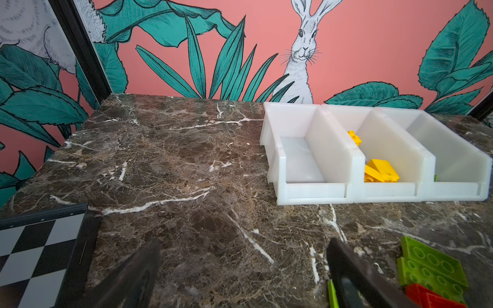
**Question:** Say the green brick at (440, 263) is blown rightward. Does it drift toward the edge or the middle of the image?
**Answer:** the edge

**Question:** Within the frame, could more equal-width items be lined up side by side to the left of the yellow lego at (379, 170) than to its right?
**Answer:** yes

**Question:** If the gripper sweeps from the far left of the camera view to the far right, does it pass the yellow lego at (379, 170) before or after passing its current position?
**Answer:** after

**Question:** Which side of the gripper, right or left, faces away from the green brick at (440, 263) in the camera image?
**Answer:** left

